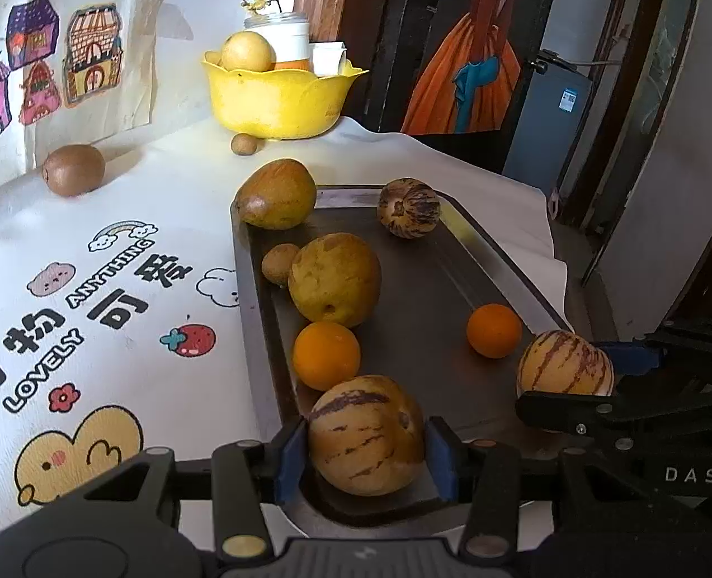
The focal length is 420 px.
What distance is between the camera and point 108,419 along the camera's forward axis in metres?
0.16

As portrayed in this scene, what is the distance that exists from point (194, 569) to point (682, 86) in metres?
1.73

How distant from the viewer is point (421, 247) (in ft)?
1.09

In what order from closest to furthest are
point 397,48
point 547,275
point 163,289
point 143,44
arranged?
point 163,289 → point 547,275 → point 143,44 → point 397,48

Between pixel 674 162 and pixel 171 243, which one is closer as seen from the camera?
pixel 171 243

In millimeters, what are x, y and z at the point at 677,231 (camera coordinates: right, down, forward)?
(951, -195, 953)

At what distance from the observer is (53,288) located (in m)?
0.22

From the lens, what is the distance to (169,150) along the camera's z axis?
1.415 ft

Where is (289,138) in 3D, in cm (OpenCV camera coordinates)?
(-8.2, -18.7, 48.6)

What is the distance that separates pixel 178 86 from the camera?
1.499 feet

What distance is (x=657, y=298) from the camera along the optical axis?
985 mm

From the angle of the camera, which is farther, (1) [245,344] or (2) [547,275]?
(2) [547,275]

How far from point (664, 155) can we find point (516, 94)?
585 mm

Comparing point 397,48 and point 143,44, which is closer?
point 143,44

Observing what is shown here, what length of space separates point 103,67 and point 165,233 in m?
0.22

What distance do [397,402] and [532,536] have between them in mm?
97

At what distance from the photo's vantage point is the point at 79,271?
0.24 meters

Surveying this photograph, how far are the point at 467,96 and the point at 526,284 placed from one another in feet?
3.03

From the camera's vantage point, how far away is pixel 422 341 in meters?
0.24

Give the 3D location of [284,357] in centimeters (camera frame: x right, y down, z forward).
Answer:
(-3.8, 3.6, 21.5)

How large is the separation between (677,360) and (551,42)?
230.6cm

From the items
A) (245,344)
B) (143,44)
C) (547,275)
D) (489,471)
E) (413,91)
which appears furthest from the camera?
(413,91)

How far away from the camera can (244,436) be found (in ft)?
0.57
